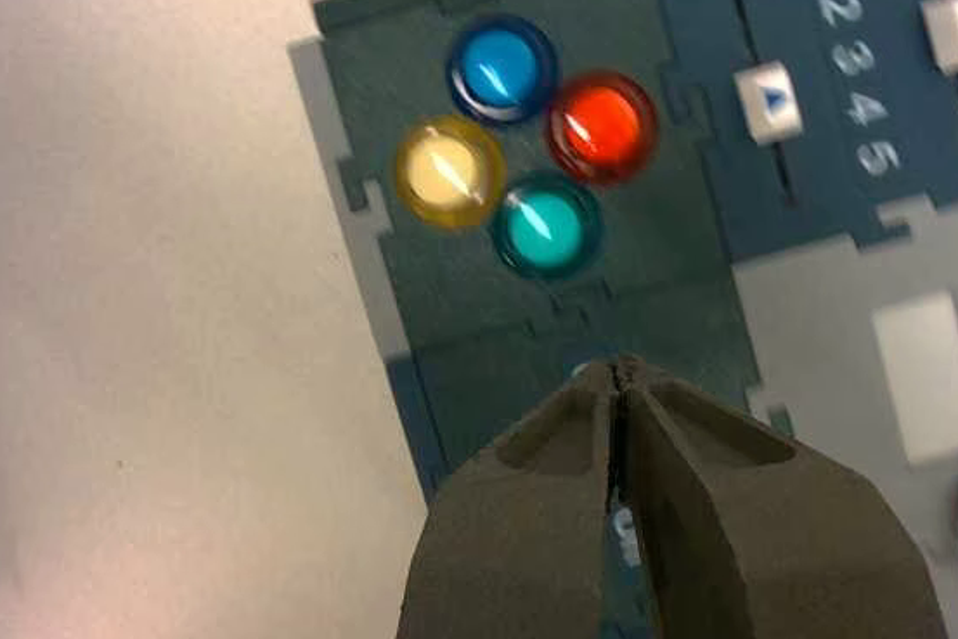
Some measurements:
breadth of the blue button at 498,61: 22 millimetres
the blue button at 498,61 distance from lens: 208 millimetres
